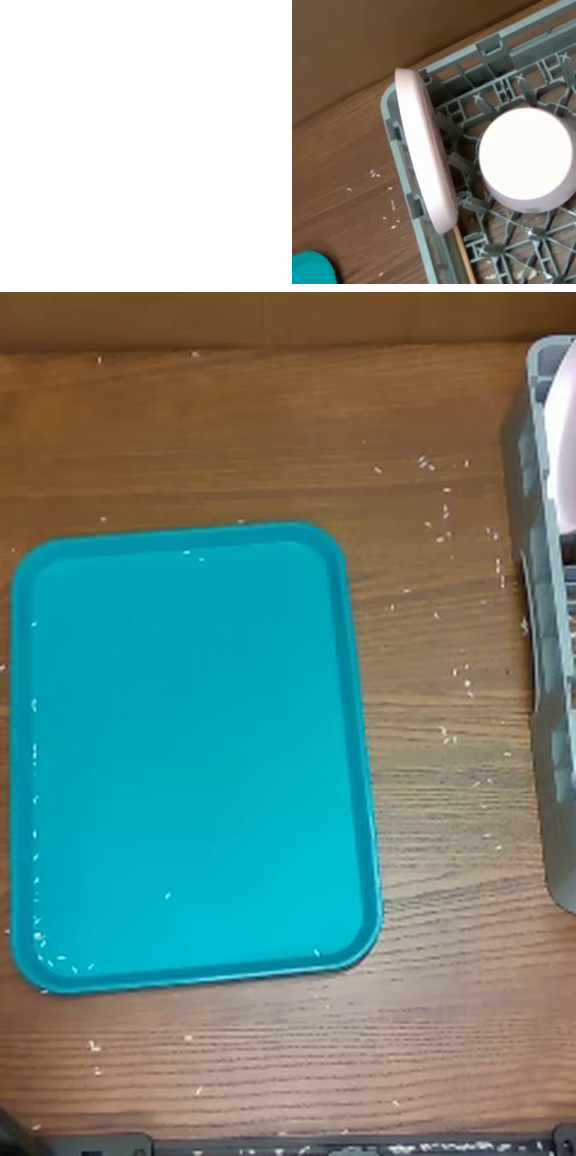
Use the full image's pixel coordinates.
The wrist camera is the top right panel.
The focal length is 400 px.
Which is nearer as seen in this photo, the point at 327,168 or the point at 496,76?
the point at 496,76

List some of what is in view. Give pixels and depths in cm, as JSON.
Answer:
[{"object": "rack", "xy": [559, 262], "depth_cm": 45.2}]

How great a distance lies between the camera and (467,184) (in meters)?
0.506

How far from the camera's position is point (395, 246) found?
21.54 inches

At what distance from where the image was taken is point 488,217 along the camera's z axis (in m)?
0.500

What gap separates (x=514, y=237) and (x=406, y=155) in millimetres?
160

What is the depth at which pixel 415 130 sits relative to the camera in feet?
1.182

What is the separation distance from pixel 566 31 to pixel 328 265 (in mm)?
439

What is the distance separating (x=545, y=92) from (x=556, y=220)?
6.27 inches

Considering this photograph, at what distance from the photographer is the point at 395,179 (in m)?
0.573

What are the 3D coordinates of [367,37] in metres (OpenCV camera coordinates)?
(-0.086, -0.136, 0.521)

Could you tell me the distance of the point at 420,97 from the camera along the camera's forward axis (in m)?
0.374

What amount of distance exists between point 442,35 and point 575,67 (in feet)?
0.610

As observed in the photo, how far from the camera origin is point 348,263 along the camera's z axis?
57.0 cm

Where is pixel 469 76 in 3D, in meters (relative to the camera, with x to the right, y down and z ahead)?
(0.046, -0.084, 0.506)

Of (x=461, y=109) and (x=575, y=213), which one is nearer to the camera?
(x=575, y=213)

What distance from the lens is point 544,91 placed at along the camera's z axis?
0.502 meters

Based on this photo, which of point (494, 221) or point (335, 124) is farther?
point (335, 124)
